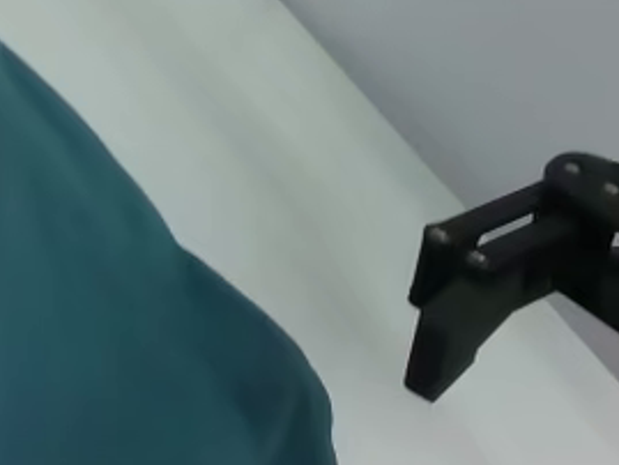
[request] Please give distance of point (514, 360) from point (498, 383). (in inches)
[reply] 1.5
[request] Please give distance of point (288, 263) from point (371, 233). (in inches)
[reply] 4.0
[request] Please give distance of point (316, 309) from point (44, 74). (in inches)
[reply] 5.4
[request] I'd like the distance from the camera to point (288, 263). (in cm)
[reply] 55.5
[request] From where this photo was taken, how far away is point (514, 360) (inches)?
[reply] 26.8
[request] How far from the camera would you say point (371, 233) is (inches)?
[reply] 25.6
